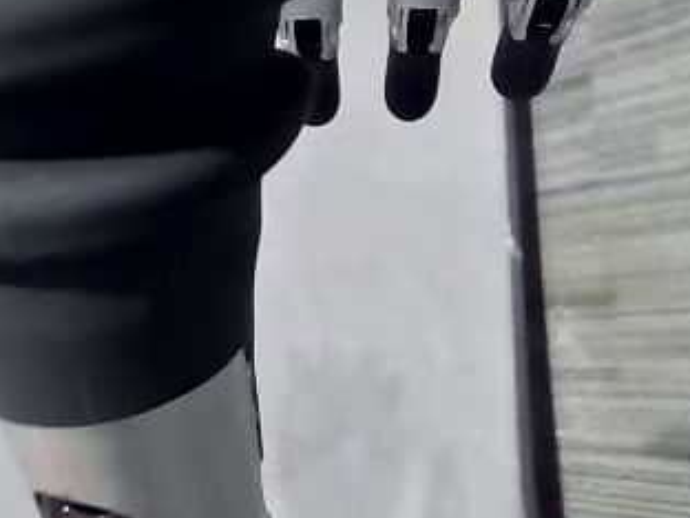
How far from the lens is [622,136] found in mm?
673

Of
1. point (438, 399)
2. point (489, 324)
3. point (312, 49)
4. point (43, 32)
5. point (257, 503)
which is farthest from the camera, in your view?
point (489, 324)

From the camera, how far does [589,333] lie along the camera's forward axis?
662mm

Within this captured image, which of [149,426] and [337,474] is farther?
[337,474]

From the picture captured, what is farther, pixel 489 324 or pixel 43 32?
pixel 489 324

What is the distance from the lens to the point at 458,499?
552mm

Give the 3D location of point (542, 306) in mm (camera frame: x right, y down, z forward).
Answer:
(201, 48, 694)

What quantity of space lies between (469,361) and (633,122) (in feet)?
0.961

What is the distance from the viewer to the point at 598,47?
704 millimetres

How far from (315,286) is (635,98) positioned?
1.373ft

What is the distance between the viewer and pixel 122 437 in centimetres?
6.0

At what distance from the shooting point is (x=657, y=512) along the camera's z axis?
598 mm

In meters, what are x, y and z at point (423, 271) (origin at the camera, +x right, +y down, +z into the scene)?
(0.063, 0.010, 0.553)

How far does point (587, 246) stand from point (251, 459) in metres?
0.655

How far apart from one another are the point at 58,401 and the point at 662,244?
0.657m

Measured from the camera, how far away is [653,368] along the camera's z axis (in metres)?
0.620

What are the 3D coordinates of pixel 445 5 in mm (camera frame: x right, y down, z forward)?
(21, -54, 141)

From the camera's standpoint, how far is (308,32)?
0.138 meters

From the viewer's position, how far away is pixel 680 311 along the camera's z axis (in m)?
0.613

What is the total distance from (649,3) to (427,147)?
0.975ft

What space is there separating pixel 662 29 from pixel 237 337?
2.352 feet

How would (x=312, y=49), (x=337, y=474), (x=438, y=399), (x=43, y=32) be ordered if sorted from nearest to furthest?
(x=43, y=32) < (x=312, y=49) < (x=337, y=474) < (x=438, y=399)

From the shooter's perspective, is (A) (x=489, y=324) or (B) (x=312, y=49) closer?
(B) (x=312, y=49)
